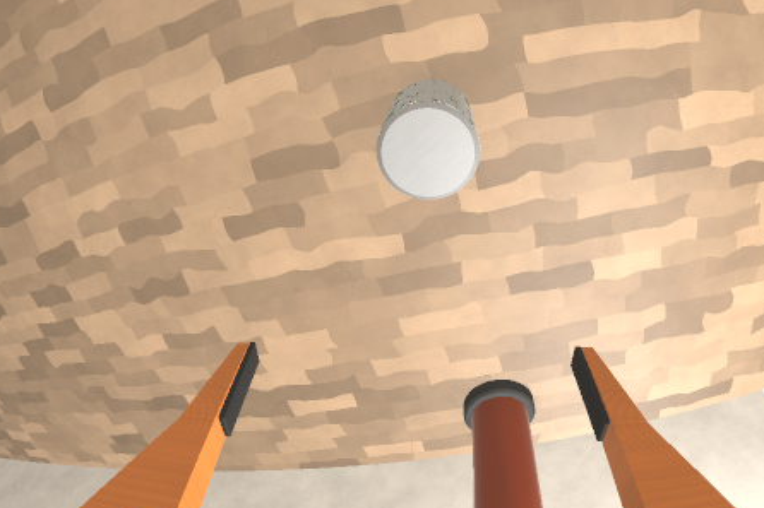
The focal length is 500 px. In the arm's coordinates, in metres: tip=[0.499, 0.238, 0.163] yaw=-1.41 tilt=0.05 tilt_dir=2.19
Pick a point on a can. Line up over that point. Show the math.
Can: pixel (429, 141)
Where the gripper would land: (430, 143)
Error right in the picture ≈ -0.001 m
Error up in the picture ≈ 0.002 m
Picture right, in the arm's axes = (cos(yaw), sin(yaw)) = (cos(-1.41), sin(-1.41)) = (0.160, -0.987)
Picture up, in the arm's axes = (-sin(yaw), cos(yaw)) = (0.987, 0.160)
Move = error right * picture right + error up * picture up = -0.001 * (0.160, -0.987) + 0.002 * (0.987, 0.160) = (0.002, 0.001) m
New position = tip + move = (0.499, 0.238) + (0.002, 0.001) = (0.501, 0.239) m
Length of the move = sqrt(0.002^2 + 0.001^2) = 0.002 m
Already lined up (within 0.02 m)? 0.002 < 0.02, so yes
